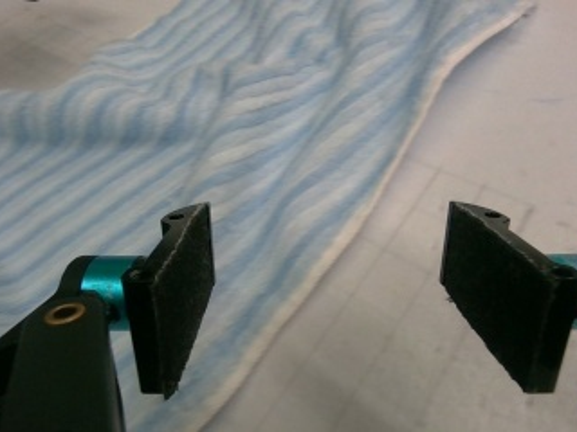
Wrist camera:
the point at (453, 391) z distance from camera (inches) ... 4.8
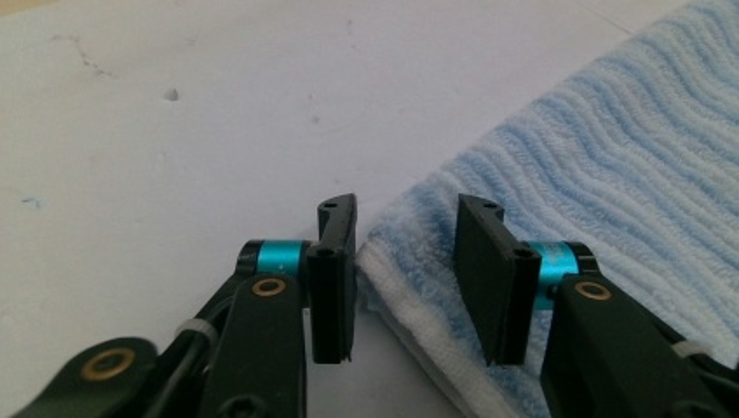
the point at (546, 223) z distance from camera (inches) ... 4.1
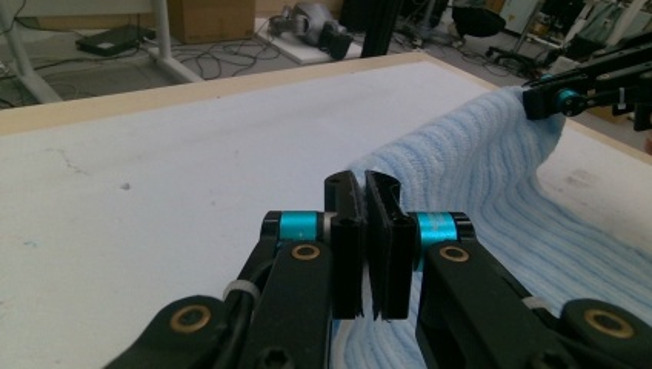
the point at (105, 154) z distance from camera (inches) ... 9.5
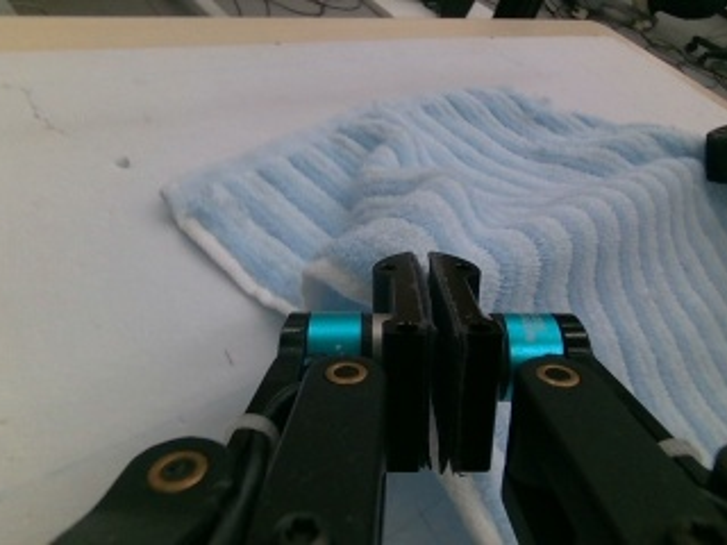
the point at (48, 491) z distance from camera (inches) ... 4.8
